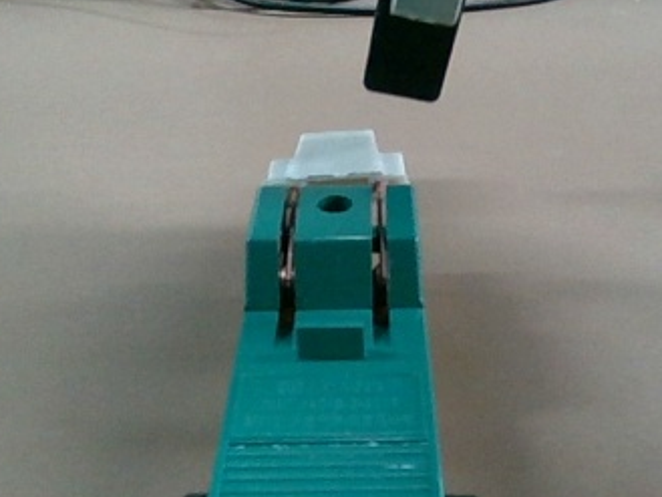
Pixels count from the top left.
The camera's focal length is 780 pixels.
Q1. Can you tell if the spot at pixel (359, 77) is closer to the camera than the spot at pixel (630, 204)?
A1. No

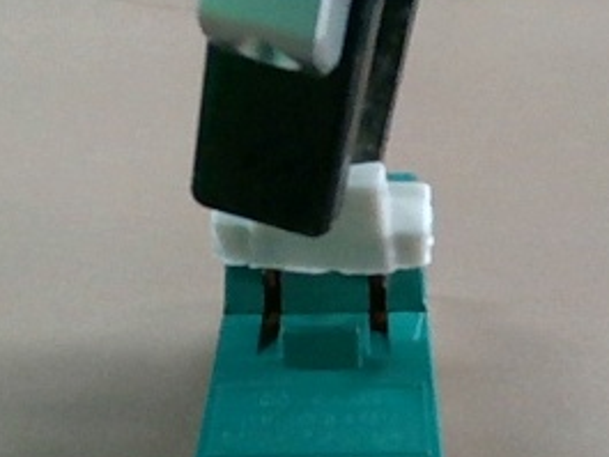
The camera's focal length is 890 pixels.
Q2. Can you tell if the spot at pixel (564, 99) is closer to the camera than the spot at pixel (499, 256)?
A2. No

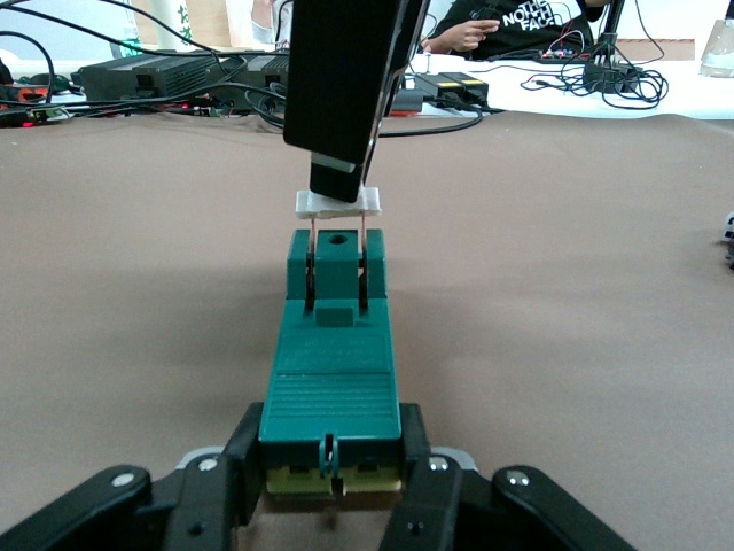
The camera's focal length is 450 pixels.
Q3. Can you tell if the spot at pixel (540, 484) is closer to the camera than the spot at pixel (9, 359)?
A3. Yes

